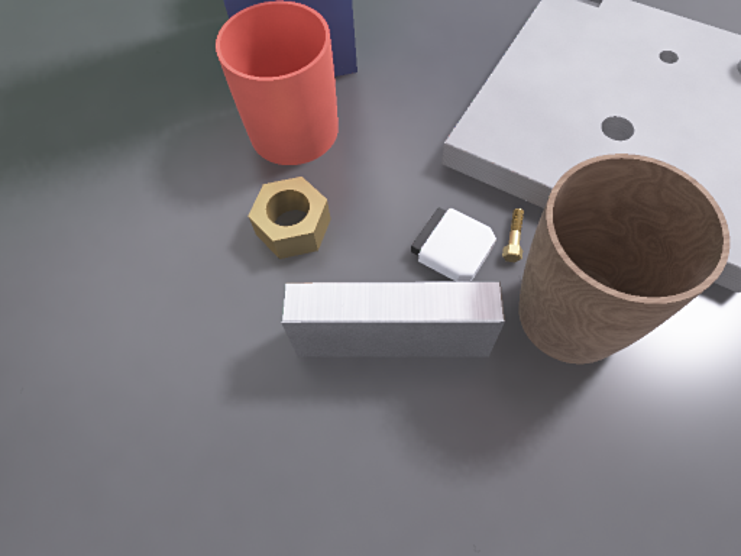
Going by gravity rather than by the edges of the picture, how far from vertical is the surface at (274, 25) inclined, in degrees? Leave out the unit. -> 1
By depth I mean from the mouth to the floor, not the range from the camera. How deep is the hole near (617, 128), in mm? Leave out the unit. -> 11
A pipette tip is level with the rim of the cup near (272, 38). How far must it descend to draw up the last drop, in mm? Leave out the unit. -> 65
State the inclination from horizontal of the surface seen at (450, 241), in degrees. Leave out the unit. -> 0
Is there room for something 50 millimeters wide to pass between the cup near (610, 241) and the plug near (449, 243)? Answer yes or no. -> no
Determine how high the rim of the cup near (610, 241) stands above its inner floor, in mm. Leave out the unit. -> 83
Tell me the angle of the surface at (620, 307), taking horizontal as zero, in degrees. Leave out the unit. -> 90
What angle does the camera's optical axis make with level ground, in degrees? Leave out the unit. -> 63
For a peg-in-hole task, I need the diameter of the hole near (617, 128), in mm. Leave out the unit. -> 19
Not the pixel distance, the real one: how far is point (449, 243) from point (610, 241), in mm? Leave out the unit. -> 81
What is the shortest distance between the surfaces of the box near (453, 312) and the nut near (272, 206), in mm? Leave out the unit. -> 41
